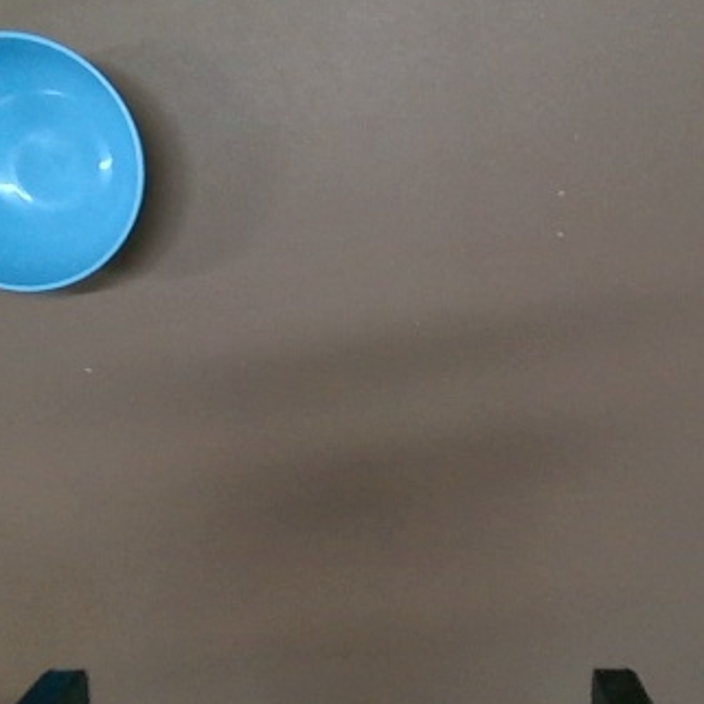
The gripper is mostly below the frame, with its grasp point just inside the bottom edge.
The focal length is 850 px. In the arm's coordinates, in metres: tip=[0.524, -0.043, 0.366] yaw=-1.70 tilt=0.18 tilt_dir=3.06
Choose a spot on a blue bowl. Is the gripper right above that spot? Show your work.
Blue bowl: at (12, 139)
Where the gripper would land: (374, 309)
Offset right in the picture: about -0.205 m
Offset up in the picture: about 0.106 m
Picture right, in the arm's axes = (cos(yaw), sin(yaw)) = (cos(-1.70), sin(-1.70)) = (-0.129, -0.992)
Picture up, in the arm's axes = (-sin(yaw), cos(yaw)) = (0.992, -0.129)
Move = offset right * picture right + offset up * picture up = -0.205 * (-0.129, -0.992) + 0.106 * (0.992, -0.129) = (0.132, 0.190) m
Target = tip + move = (0.524, -0.043) + (0.132, 0.190) = (0.656, 0.147) m
Distance to move = sqrt(0.132^2 + 0.190^2) = 0.231 m
Lined up (within 0.02 m)? 0.231 >= 0.02, so no
